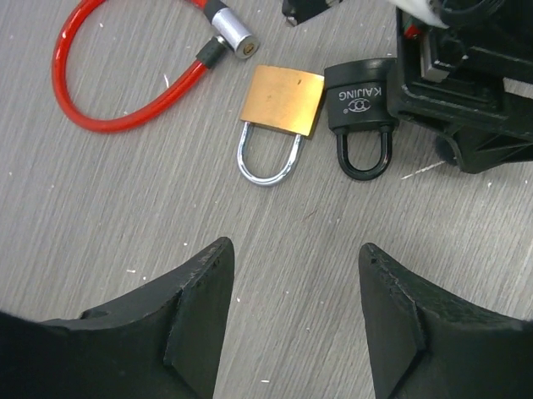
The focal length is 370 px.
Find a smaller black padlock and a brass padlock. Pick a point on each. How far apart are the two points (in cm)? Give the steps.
Smaller black padlock: at (355, 79), depth ≈ 26.9 cm
Brass padlock: at (282, 101), depth ≈ 29.9 cm
Gap across the image ≈ 5.5 cm
Depth gap = 29.9 − 26.9 = 3.0 cm
Straight-line distance = √(gap across the image² + depth gap²) = √(5.5² + 3.0²) = 6.3 cm
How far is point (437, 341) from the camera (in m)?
0.06
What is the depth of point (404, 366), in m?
0.08
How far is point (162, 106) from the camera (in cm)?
35.0
